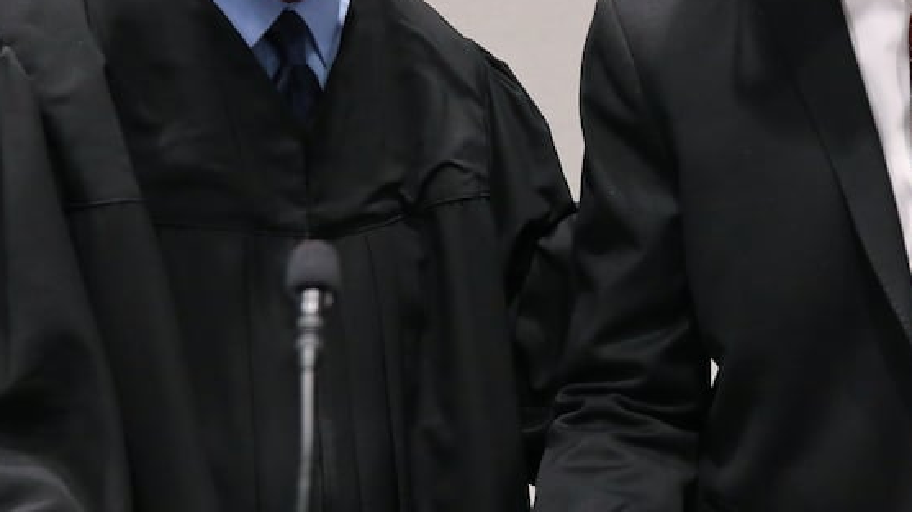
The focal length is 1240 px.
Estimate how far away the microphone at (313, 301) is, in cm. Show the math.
Opposite edges: (324, 240), (313, 360)
Physical size across the view ≈ 6.5 cm
Size in pixels = √((324 − 313)² + (360 − 240)²) = 121 px
Distance = focal length × physical size ÷ size in pixels = 1240 × 6.5 ÷ 121 = 66.6 cm
